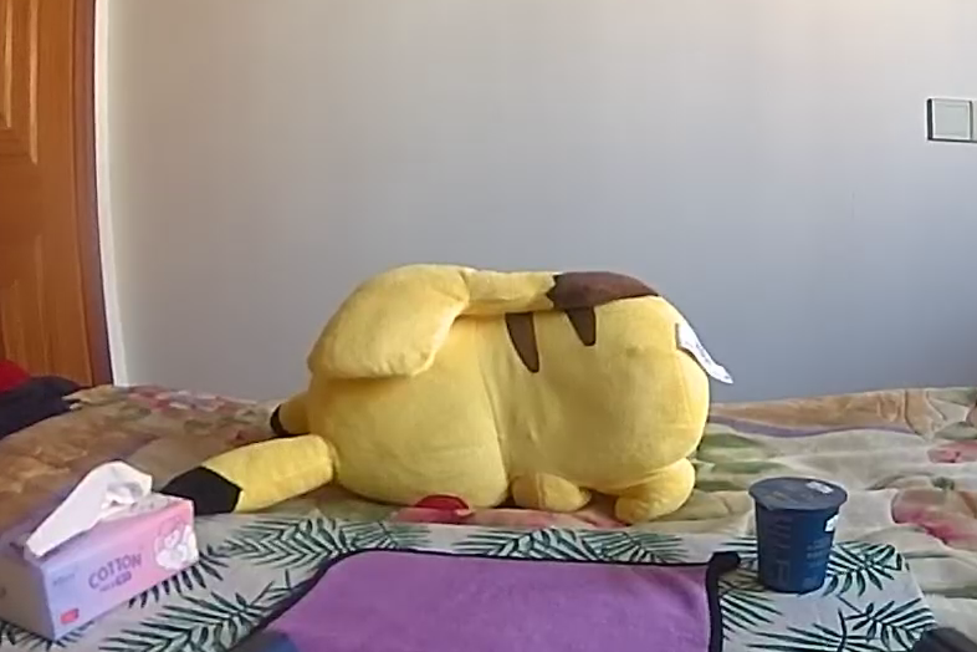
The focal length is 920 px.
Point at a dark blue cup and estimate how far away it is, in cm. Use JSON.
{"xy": [796, 512], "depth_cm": 58.7}
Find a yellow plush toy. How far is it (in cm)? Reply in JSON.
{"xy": [485, 388], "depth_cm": 81.0}
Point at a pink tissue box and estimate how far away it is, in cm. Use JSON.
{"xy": [57, 591], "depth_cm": 50.0}
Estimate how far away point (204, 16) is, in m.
1.728
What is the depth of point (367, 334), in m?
0.780
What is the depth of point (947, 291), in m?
1.698
